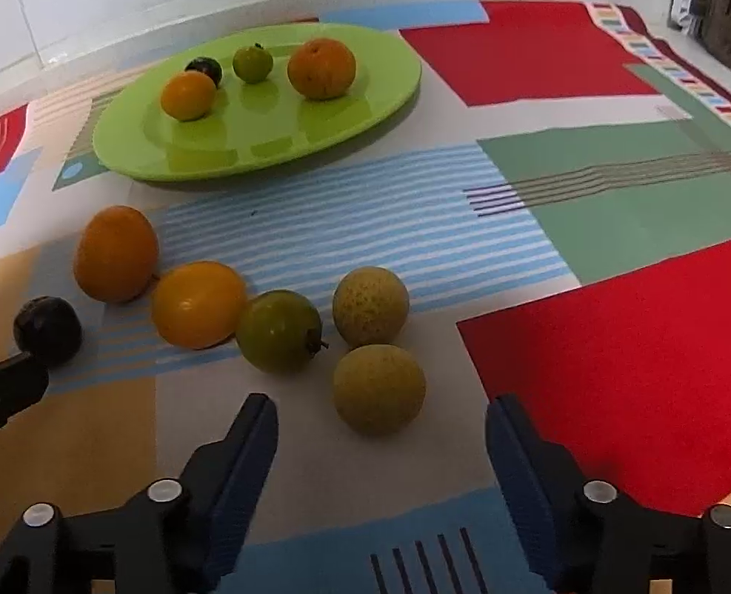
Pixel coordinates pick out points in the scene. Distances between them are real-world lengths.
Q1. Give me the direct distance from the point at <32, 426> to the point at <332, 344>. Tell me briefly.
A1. Roughly 0.129 metres.

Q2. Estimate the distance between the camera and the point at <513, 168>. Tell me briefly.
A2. 0.218 metres, roughly.

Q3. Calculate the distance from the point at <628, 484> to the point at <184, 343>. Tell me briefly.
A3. That's roughly 0.155 metres.

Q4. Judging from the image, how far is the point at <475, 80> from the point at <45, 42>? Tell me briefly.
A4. Roughly 0.393 metres.

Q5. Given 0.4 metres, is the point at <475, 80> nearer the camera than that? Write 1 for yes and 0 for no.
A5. 1

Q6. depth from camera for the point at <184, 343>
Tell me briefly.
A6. 0.151 metres.

